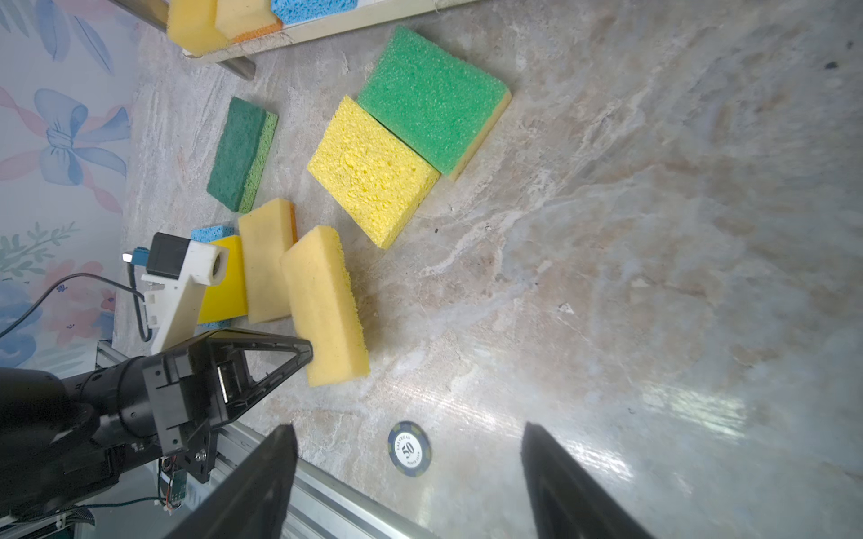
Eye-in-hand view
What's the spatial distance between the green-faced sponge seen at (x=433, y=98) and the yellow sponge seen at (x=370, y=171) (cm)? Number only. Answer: 7.6
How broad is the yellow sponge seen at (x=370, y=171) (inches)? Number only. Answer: 3.0
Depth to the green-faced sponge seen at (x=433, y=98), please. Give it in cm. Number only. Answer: 23.6
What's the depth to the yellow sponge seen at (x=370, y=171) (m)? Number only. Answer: 0.268
